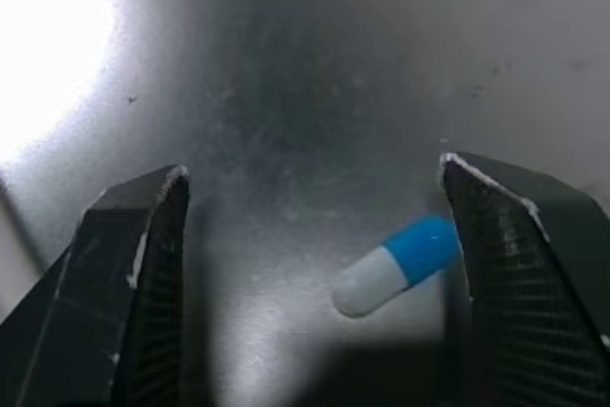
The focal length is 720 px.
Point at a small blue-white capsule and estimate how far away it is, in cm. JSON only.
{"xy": [414, 254], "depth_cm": 10.9}
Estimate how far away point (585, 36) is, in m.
0.12
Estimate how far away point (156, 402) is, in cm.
8.2
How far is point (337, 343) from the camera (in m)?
0.10
